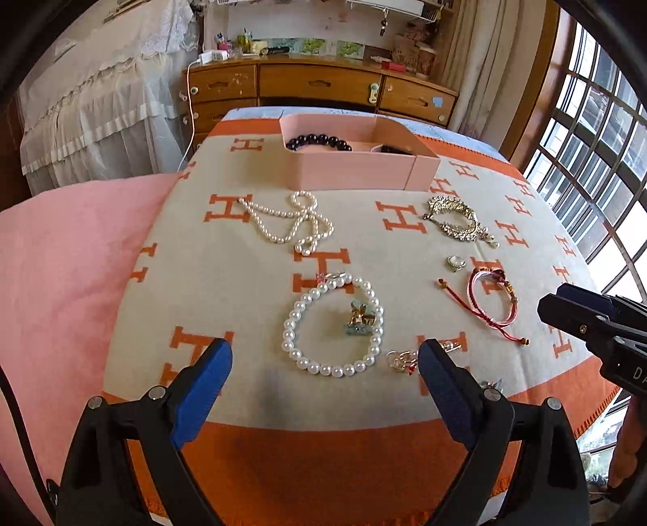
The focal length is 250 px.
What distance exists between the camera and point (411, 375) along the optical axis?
0.15 metres

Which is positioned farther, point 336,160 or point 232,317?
point 336,160

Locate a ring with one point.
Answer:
(455, 262)

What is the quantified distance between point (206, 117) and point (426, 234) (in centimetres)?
109.9

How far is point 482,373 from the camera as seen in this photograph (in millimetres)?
151

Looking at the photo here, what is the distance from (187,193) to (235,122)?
0.22m

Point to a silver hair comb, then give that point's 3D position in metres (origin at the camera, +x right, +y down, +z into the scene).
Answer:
(457,220), at (0.156, -0.062, 0.253)

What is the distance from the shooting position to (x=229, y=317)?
163 mm

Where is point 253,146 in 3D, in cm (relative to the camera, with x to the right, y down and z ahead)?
(-9.7, -18.0, 30.9)

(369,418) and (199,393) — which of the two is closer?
(199,393)

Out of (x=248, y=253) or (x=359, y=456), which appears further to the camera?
(x=248, y=253)

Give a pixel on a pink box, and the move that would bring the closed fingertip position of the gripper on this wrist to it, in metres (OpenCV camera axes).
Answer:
(356, 172), offset (0.036, -0.142, 0.113)

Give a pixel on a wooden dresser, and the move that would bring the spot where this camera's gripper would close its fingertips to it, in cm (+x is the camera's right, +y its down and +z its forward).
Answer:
(319, 87), offset (-1.0, -78.3, 65.8)

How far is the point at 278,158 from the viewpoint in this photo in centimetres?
29.2

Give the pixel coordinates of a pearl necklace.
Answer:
(291,222)

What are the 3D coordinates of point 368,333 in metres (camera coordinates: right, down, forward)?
(0.032, 0.040, 0.167)

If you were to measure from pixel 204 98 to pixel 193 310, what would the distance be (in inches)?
42.33

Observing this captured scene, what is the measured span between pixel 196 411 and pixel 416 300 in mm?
167

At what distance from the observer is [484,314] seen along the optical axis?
0.17m

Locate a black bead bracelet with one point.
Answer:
(319, 141)

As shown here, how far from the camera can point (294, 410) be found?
0.434 ft

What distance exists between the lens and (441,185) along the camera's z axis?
295 mm

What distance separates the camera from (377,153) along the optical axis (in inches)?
9.00
